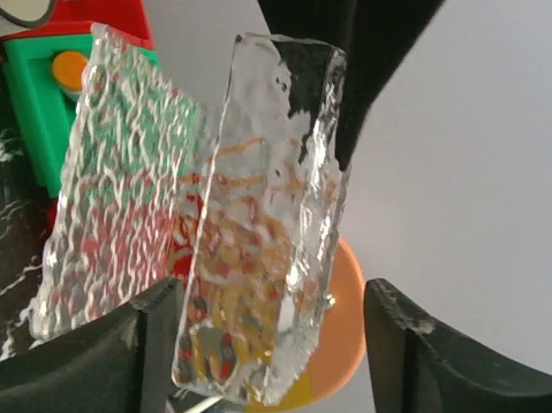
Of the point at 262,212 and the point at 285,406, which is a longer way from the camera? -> Looks like the point at 285,406.
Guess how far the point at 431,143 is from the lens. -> Roughly 0.685 meters.
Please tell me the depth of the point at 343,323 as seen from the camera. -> About 0.552 meters from the camera.
